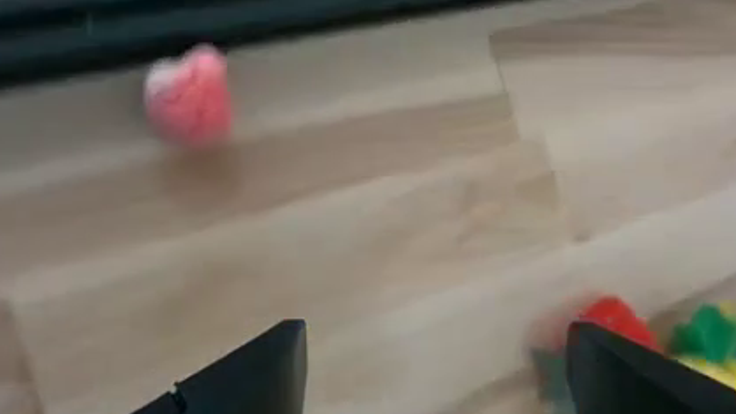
Q1. Order the spot at (555, 20) and the pink berry at (187, 94) by distance to the camera: which is closest?
A1. The pink berry at (187, 94).

Q2. Is the spot at (85, 97) located more distant from the camera compared to the spot at (426, 44)? (yes/no)
A2. No.

Q3. How far is the pink berry at (187, 94) to the spot at (483, 41)? Write numbers in words.
A3. Eleven centimetres.

Q4. Distance, the spot at (426, 44) to the spot at (543, 317)? Write numbers in words.
A4. Eleven centimetres.

Q5. In this picture, how far from the camera is the spot at (347, 16)? Write numbers in words.
A5. Nineteen centimetres.

